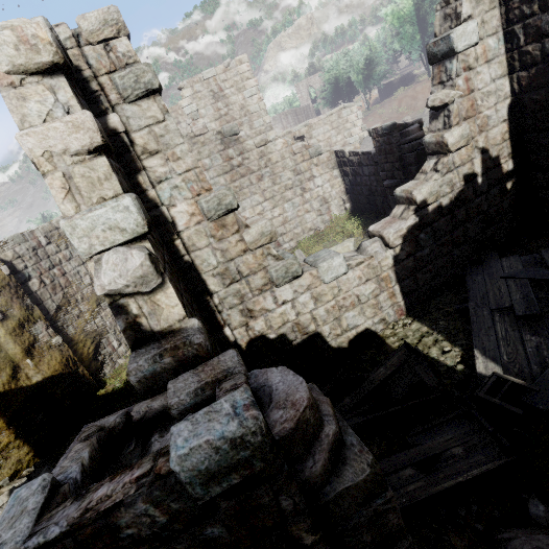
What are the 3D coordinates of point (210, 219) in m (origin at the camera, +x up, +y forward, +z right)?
(1.07, 6.46, -1.26)

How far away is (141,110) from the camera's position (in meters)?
5.73

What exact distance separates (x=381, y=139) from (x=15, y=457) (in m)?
15.8

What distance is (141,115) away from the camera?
5.75 m

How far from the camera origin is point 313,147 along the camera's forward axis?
16.3 metres

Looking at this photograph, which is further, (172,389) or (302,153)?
(302,153)

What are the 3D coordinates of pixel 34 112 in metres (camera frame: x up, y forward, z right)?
(1.72, 3.45, -2.54)

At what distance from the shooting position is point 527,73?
7.57 meters

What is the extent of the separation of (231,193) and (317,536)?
5.59 metres

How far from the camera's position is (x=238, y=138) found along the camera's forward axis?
594 inches

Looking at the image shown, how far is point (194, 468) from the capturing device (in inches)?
60.8

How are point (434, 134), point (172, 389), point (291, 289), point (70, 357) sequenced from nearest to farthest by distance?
point (172, 389) < point (291, 289) < point (434, 134) < point (70, 357)

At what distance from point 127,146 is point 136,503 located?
546cm

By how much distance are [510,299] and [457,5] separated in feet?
21.0

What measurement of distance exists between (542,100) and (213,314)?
8.65 meters

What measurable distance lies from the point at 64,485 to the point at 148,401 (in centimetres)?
91

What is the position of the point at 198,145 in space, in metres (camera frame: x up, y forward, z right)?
(5.73, 14.64, -3.37)

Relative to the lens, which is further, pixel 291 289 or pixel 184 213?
pixel 291 289

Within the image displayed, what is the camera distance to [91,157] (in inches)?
142

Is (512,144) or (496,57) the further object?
(512,144)

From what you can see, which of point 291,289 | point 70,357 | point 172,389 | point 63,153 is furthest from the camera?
point 70,357

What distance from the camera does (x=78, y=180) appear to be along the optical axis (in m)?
3.47

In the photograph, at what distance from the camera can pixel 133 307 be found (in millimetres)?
3422
